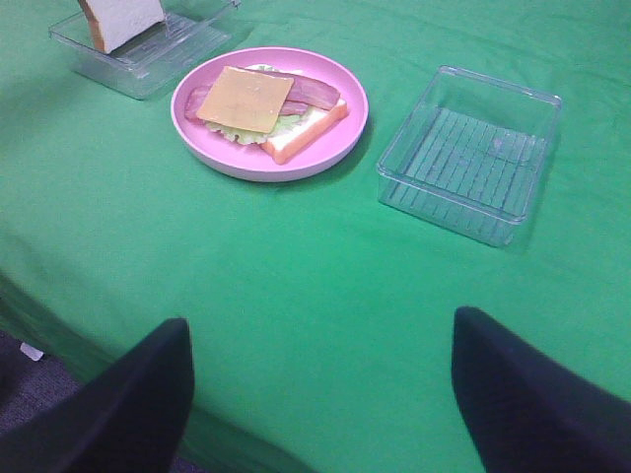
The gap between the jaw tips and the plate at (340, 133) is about 41.7 centimeters.
